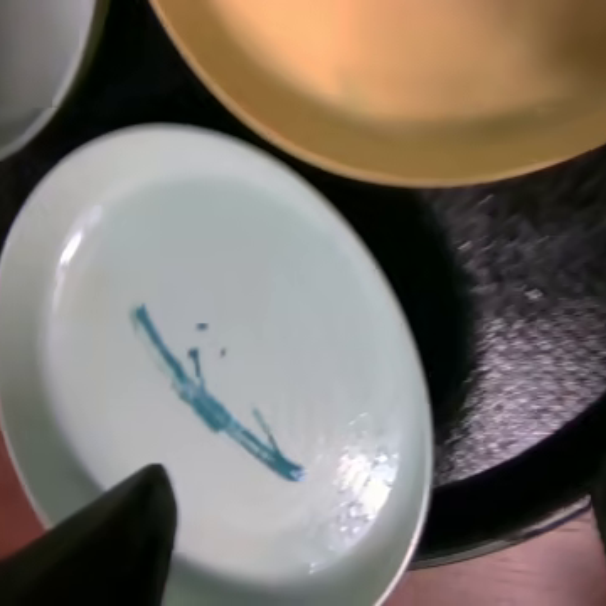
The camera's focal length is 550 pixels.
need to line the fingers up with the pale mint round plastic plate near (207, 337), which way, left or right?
Left.
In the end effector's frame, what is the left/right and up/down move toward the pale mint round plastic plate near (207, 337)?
2.3in left; 0.9in down.
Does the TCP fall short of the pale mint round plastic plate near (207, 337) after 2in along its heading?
yes
